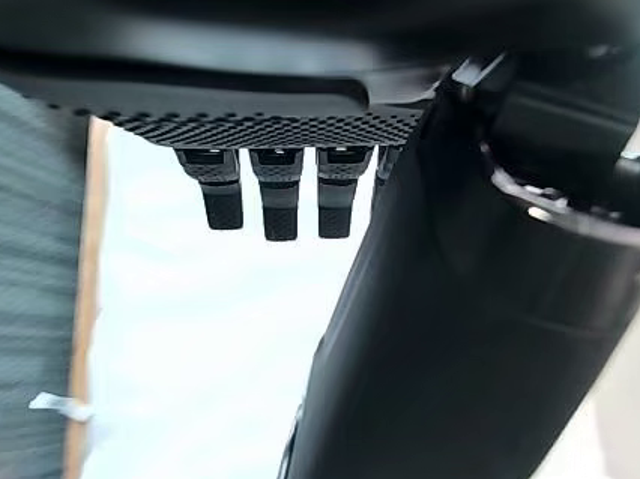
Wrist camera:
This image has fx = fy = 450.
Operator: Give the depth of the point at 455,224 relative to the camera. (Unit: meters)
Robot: 0.071 m
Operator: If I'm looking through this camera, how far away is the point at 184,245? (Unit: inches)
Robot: 15.9 in
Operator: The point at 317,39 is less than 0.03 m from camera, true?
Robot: No
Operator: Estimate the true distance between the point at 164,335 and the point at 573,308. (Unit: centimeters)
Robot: 36.9 cm
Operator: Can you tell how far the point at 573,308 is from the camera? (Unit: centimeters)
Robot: 7.0 cm
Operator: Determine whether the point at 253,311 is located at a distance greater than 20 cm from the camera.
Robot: Yes
